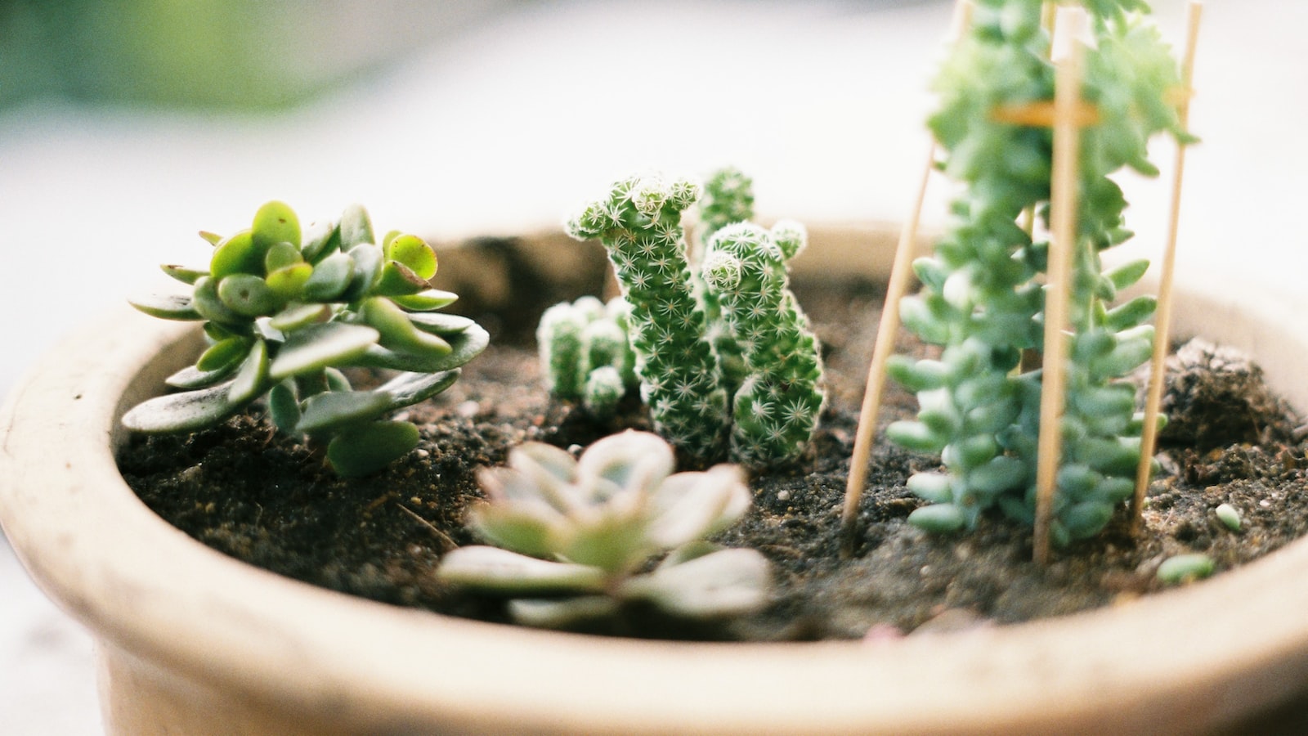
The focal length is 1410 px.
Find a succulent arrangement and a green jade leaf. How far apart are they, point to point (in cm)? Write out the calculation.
Succulent arrangement: pixel (314, 335), depth ≈ 29.8 cm
Green jade leaf: pixel (181, 411), depth ≈ 31.0 cm
Gap in the image plane ≈ 3.6 cm
Depth gap = 31.0 − 29.8 = 1.2 cm
Total distance = √(gap in the image plane² + depth gap²) = √(3.6² + 1.2²) = 3.8 cm
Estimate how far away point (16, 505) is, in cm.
28.2
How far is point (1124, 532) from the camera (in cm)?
30.3
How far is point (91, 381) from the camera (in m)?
0.335
